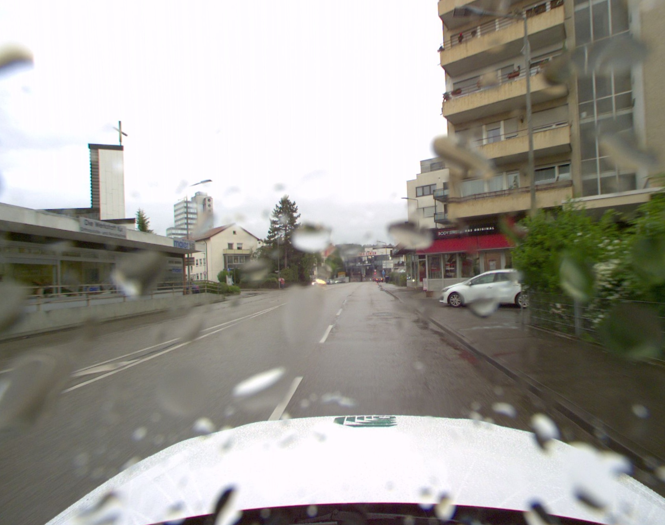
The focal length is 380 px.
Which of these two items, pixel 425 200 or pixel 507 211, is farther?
pixel 425 200

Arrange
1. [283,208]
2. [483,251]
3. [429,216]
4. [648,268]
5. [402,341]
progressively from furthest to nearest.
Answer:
[283,208]
[429,216]
[483,251]
[402,341]
[648,268]

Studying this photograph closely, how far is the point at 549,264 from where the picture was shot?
818 cm

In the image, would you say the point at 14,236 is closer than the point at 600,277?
No

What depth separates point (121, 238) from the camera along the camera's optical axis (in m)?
18.9

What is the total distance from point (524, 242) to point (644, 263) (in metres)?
4.04

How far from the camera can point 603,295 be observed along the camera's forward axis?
624cm

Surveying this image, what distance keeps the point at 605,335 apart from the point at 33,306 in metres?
19.1

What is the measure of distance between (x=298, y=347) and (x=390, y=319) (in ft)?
17.4

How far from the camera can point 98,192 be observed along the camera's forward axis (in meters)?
46.1

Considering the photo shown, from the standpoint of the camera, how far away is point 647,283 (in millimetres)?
5026

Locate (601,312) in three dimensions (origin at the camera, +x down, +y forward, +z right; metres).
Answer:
(0.89, 6.46, 4.83)

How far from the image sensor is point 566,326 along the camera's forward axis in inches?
305

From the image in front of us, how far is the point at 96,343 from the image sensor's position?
10.2 meters

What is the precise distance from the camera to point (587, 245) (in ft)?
22.2

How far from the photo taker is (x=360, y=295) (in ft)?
91.5

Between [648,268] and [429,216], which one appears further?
[429,216]

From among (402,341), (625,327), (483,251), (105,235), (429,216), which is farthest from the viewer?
(429,216)

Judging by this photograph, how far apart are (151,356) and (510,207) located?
16.9 meters

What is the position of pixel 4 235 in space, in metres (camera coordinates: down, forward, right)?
(-0.96, 14.70, -11.78)

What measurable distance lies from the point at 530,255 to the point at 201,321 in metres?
11.3

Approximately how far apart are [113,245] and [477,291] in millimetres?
17927

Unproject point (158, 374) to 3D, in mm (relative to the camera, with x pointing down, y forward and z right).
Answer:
(1711, 6036, -2658)
